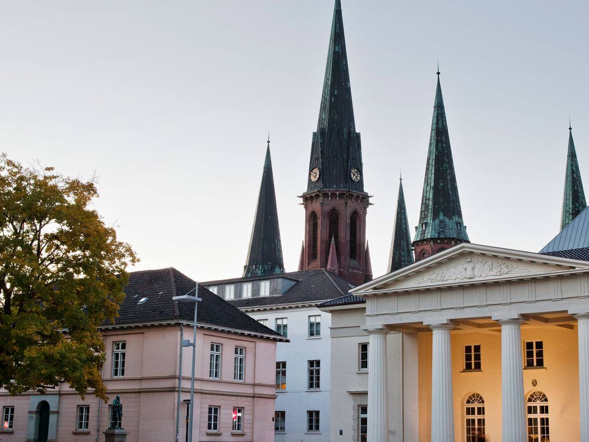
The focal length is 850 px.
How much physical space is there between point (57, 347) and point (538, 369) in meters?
20.8

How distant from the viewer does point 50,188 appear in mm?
35368

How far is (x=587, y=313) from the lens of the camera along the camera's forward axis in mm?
32718

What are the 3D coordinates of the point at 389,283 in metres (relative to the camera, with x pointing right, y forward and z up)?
(4.36, 39.07, -2.85)

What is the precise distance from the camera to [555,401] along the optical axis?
123 ft

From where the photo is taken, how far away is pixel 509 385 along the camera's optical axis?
113 ft

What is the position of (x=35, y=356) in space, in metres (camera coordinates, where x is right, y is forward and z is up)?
(-9.65, 32.72, -5.09)

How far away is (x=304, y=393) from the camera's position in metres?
61.2

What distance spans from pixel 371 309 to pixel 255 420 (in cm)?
1373

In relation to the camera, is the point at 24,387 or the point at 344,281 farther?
the point at 344,281

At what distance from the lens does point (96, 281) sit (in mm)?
35844

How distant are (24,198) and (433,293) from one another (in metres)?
17.6

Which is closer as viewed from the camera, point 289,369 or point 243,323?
point 243,323

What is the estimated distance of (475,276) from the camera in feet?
119

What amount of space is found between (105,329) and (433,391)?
1927 cm

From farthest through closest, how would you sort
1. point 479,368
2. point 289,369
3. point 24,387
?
point 289,369
point 479,368
point 24,387

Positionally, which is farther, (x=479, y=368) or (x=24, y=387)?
(x=479, y=368)

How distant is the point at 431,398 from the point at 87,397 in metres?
19.2

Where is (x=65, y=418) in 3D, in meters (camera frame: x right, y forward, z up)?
(-12.46, 47.64, -10.76)

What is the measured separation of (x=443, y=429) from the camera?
36175 millimetres

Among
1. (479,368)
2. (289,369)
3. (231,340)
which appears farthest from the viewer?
(289,369)

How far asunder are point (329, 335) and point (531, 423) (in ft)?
83.9

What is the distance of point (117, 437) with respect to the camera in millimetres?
38452
